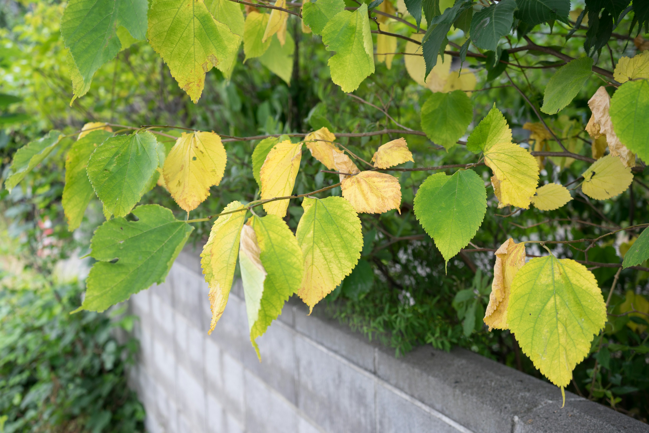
Question: The curled dry leaf seen at (x=503, y=282) — real length, in cm? Reply in plain English.
Answer: 7.3 cm, roughly.

Question: Before I go further, how long is the yellow leaf seen at (x=221, y=258), in cm? Reply in plain English.
Answer: 10.0 cm.

Question: What is the length of the green leaf seen at (x=277, y=269) at its widest or tallest, whichever is longer, in cm? Reply in plain English.
Answer: Maybe 10.0 cm.

Question: From where this photo was taken, how far away is the green leaf seen at (x=277, y=269), in cm? Reply in plain English.
Answer: I'd say 34.6 cm.

